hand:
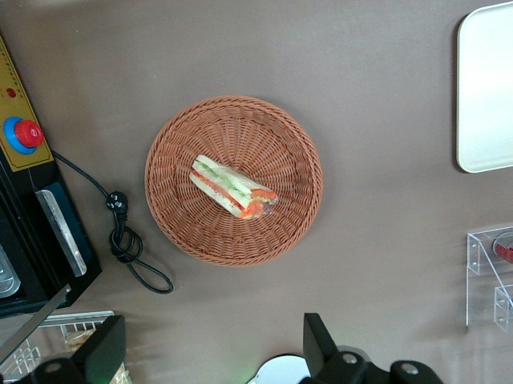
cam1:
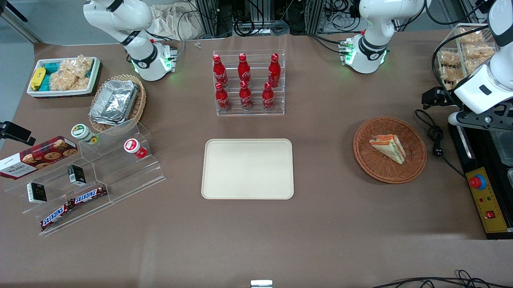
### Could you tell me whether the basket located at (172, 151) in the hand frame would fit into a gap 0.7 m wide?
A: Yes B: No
A

